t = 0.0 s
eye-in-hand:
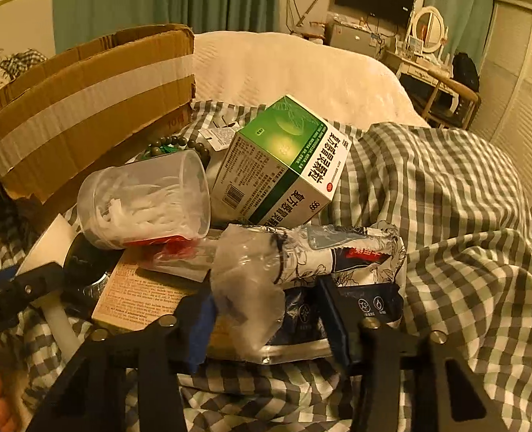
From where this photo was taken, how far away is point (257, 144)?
Roughly 14.8 cm from the viewpoint.
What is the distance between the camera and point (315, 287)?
Around 10.7 cm.
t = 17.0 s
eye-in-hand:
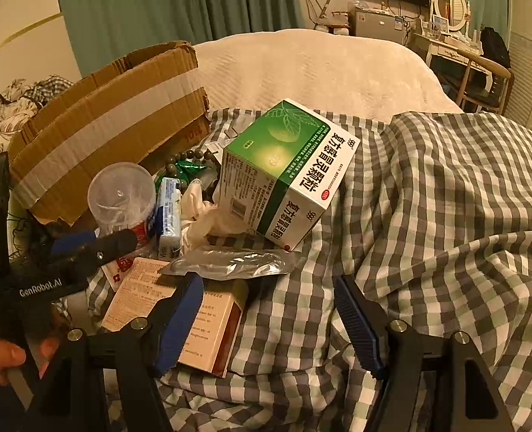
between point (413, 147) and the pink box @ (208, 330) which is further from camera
I think point (413, 147).
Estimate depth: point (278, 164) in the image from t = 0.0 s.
15.1 cm, roughly.
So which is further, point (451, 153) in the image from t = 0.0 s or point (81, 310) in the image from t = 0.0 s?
Point (451, 153) in the image from t = 0.0 s is further away.
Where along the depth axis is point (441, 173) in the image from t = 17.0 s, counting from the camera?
Maybe 15.6 cm.
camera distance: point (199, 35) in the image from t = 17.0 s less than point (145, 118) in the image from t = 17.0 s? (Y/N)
N
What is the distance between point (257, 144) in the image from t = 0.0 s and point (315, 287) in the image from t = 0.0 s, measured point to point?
Straight line: 9.3 cm.
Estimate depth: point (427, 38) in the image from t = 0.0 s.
139.9 cm from the camera.
